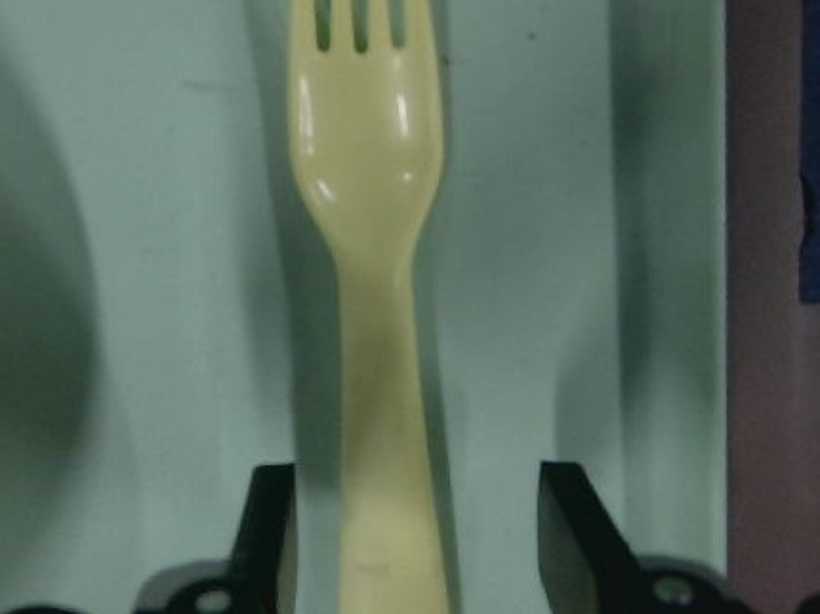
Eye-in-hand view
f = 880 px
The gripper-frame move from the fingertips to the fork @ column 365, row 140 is 1.0 cm to the left, 6.9 cm up and 0.3 cm back.
